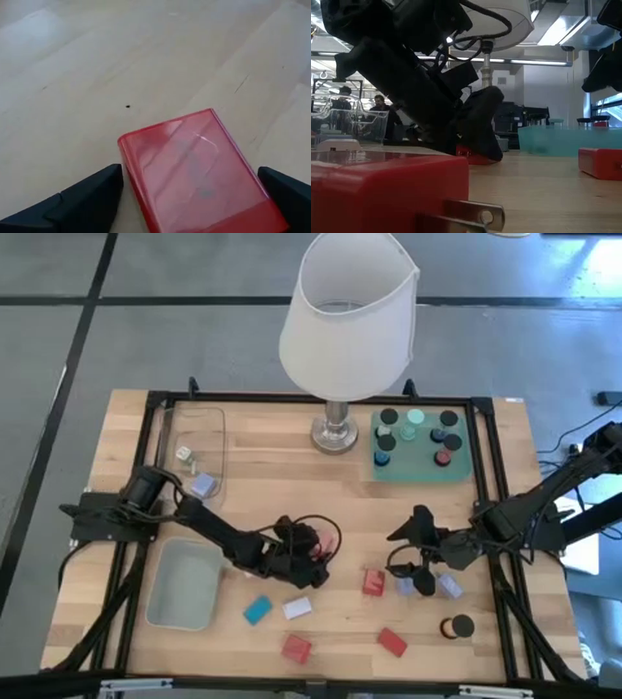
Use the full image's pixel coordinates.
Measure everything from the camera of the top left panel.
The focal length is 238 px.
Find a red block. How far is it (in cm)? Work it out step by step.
Location: (197, 182)
Edges: (143, 214), (254, 173)
Size in the image = sqrt((254 - 143)^2 + (214 - 173)^2) = 118 px
Real size: about 4.3 cm
Depth = focal length * real size / size in the image = 238 * 4.3 / 118 = 8.7 cm
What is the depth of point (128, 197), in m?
0.106
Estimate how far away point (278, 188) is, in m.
0.087
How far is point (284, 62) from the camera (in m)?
0.165
